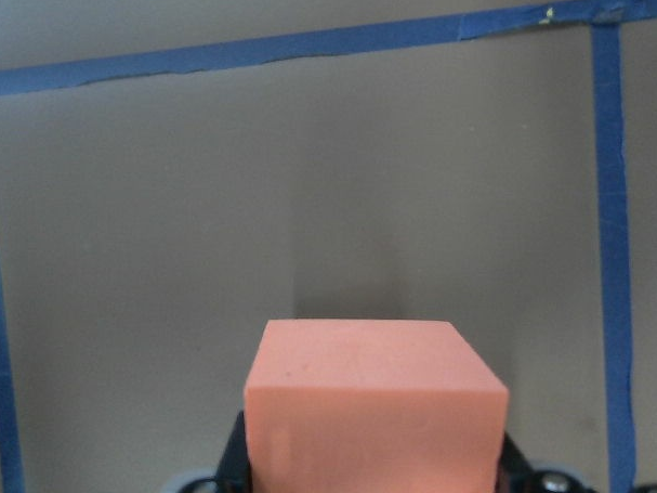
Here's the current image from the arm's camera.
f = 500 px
Report the depth value at the point at 555,158. Measure in m. 0.182 meters
Give the depth of the point at 652,416 relative to the camera. Measure in m. 0.182 meters
Distance between the point at 281,193 and the point at 195,298 please
Measure in m. 0.053 meters
